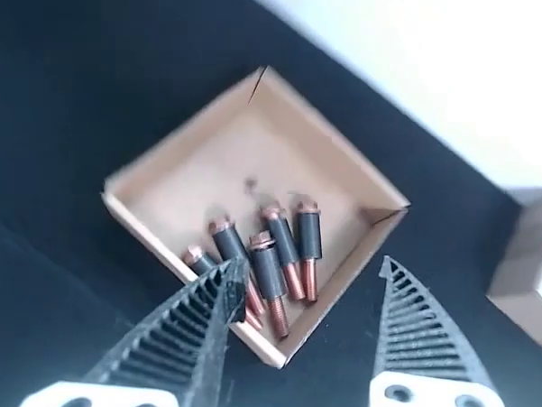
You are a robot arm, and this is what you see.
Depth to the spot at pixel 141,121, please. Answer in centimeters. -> 33.2
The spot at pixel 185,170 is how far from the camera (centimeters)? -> 32.3
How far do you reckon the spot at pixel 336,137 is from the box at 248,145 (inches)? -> 2.9
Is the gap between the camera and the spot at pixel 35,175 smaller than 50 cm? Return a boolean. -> true
